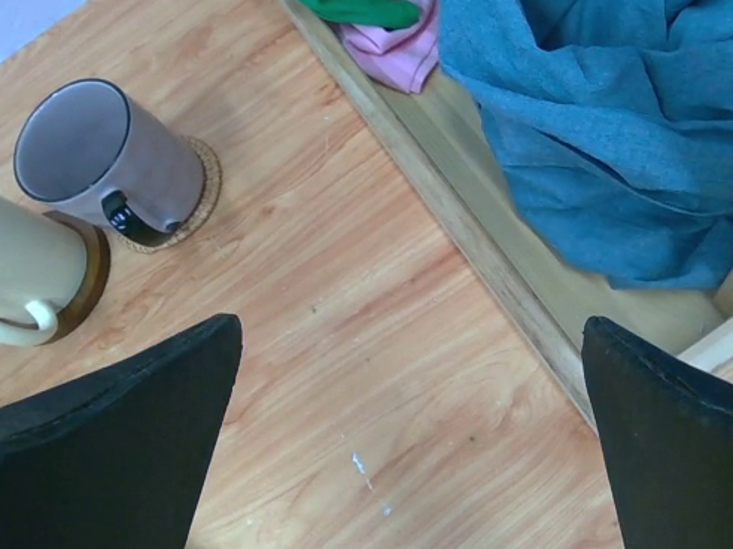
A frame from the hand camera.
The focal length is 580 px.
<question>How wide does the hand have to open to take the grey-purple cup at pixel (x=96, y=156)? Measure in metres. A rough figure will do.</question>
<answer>0.08 metres</answer>
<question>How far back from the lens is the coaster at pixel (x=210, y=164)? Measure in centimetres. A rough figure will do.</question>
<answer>45 centimetres</answer>
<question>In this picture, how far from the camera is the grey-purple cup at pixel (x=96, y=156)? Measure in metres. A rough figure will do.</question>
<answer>0.38 metres</answer>
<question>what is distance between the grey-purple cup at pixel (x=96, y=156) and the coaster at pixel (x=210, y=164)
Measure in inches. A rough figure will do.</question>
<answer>3 inches</answer>
